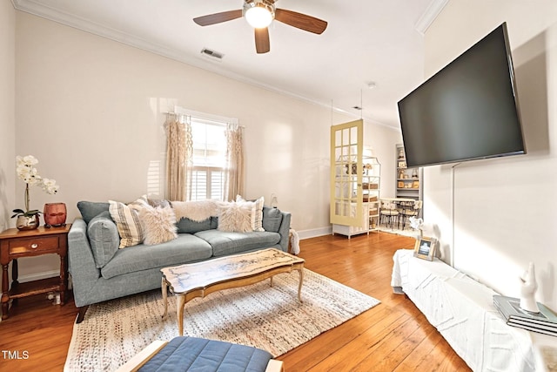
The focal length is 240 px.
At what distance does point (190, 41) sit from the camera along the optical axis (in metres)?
3.01

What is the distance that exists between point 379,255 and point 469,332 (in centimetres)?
237

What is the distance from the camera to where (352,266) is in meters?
3.29

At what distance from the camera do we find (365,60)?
134 inches

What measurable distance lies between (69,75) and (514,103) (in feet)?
12.9

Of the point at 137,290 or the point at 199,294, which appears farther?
the point at 137,290

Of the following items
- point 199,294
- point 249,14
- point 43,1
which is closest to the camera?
point 199,294

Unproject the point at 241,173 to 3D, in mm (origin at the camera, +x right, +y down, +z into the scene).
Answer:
(-596, -196, 3832)

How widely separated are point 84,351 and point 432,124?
316 cm

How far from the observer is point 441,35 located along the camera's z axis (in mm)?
2354

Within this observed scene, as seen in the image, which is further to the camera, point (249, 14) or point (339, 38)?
point (339, 38)

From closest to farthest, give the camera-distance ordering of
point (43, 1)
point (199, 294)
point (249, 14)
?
1. point (199, 294)
2. point (249, 14)
3. point (43, 1)

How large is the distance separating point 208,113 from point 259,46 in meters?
1.47

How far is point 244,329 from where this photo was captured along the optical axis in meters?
1.83

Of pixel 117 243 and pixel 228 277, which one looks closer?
pixel 228 277

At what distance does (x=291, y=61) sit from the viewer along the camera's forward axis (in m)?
3.46

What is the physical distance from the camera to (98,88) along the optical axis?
2773 mm

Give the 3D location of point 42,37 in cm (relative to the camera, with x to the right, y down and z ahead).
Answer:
(-247, -155, 248)

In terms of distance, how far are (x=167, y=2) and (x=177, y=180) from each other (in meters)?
1.97

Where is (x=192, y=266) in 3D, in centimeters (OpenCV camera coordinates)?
(-73, 68, 203)

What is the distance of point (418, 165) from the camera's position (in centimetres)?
250

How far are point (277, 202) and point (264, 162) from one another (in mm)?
780

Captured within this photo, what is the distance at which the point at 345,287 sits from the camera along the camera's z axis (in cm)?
261
